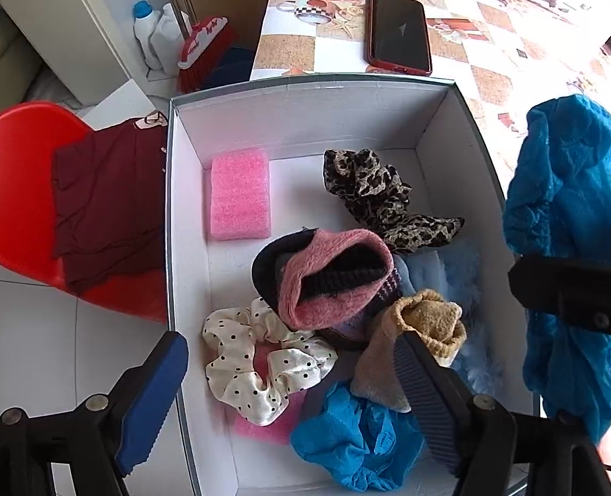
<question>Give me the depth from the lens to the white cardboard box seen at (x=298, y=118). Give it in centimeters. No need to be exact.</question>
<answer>I'd estimate 23cm.</answer>
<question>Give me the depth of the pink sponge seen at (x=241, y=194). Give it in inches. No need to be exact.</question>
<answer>Roughly 10in.</answer>
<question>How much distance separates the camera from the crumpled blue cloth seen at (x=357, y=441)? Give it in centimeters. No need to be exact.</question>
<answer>The depth is 18cm.</answer>
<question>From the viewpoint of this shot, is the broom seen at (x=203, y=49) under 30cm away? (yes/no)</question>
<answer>No.</answer>
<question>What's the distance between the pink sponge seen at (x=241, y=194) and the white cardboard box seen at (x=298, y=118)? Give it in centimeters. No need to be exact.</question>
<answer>About 8cm apart.</answer>
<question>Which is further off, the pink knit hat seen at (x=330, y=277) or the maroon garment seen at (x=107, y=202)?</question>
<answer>The more distant is the maroon garment.</answer>
